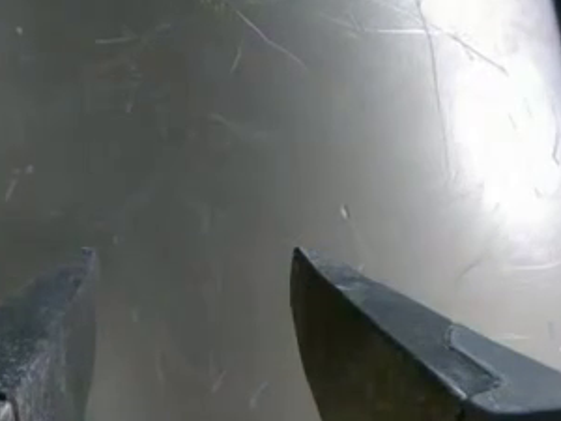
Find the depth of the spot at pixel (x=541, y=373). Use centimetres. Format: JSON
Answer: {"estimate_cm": 7.1}
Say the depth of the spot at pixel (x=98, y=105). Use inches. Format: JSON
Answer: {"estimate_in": 10.6}
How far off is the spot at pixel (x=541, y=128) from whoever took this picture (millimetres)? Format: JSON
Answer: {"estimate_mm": 400}
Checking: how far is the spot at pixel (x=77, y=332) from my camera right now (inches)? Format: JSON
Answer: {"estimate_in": 3.2}
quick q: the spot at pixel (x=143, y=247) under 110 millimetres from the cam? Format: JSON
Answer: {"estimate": false}
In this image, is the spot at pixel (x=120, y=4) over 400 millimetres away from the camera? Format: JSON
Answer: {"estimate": false}
